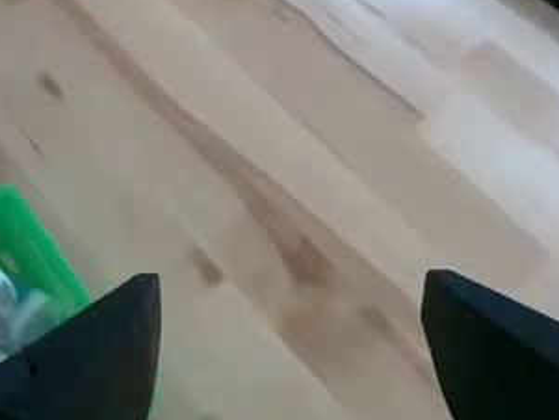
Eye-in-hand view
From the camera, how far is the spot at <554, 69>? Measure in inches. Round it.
The camera is 14 inches from the spot at <554, 69>.
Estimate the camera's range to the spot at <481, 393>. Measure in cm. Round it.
Approximately 9 centimetres.
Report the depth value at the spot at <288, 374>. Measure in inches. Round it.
It's 11 inches away.
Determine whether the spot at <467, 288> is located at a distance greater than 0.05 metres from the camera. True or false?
true
